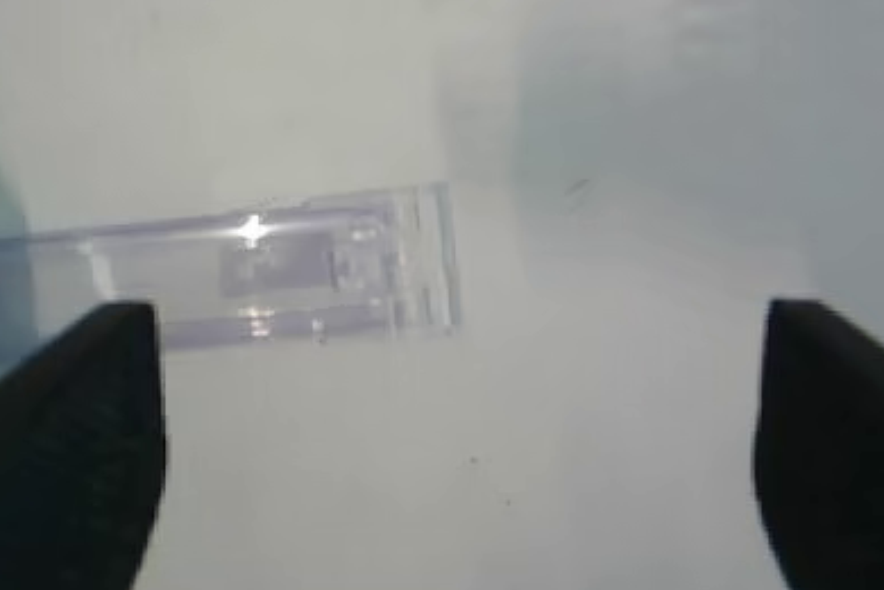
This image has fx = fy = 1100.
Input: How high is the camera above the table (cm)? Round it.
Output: about 29 cm
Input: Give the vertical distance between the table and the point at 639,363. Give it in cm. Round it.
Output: about 0 cm
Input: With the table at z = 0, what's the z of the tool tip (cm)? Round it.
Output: about 17 cm
